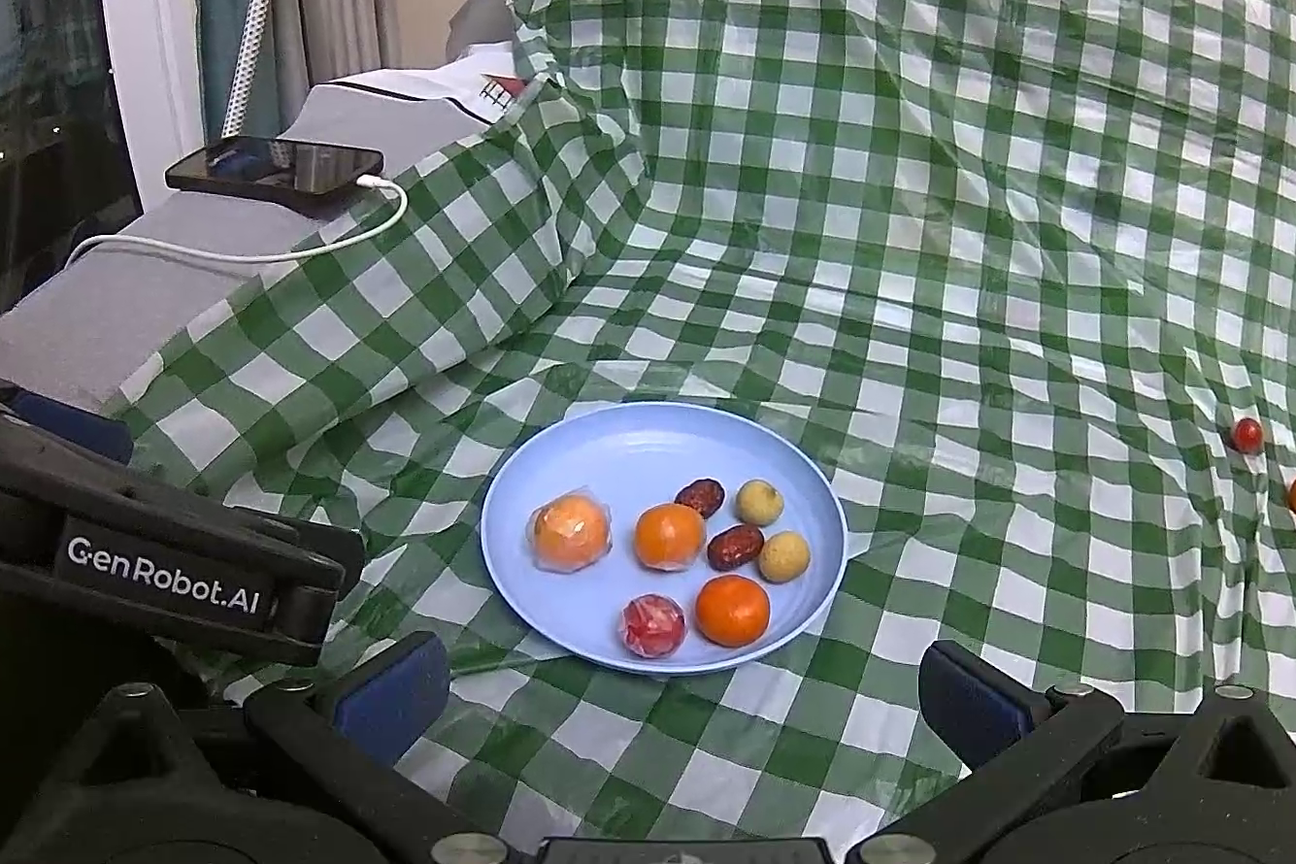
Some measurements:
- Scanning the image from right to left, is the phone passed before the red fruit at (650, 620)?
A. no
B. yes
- A
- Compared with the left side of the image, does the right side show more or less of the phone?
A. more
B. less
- B
